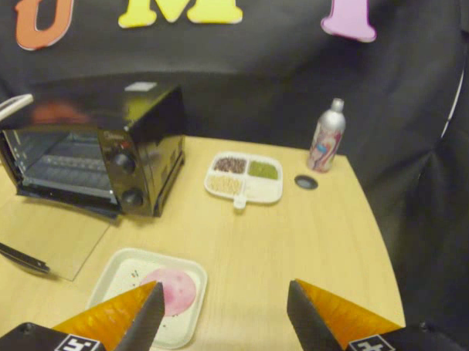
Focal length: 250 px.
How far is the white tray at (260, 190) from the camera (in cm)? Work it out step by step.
Actual size ≈ 16.0 cm
Edge pixels: (205, 174), (282, 187)
Size in pixels = √((282 − 205)² + (187 − 174)²) = 78 px
Depth = focal length × actual size / size in pixels = 250 × 16.0 / 78 = 51.3 cm
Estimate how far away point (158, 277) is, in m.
0.321
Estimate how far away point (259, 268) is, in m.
0.353
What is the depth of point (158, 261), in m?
0.344
